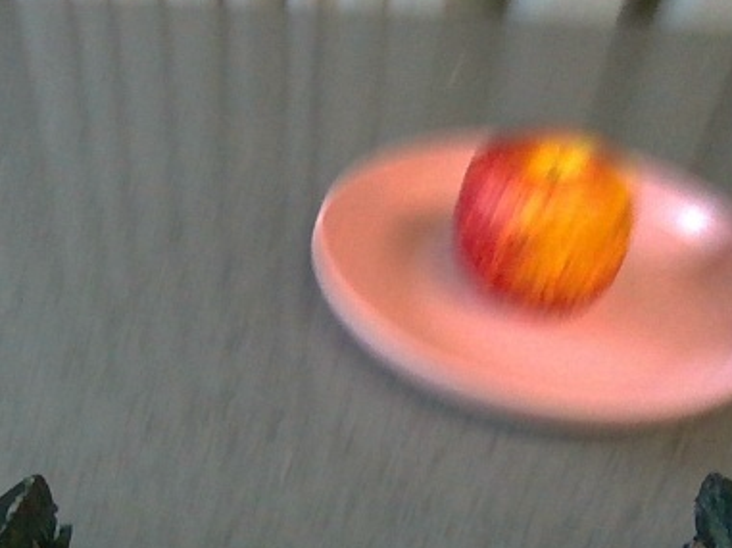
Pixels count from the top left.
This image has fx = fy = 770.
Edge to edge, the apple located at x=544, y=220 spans 6.7 centimetres.
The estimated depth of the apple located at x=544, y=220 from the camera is 28.5 centimetres.
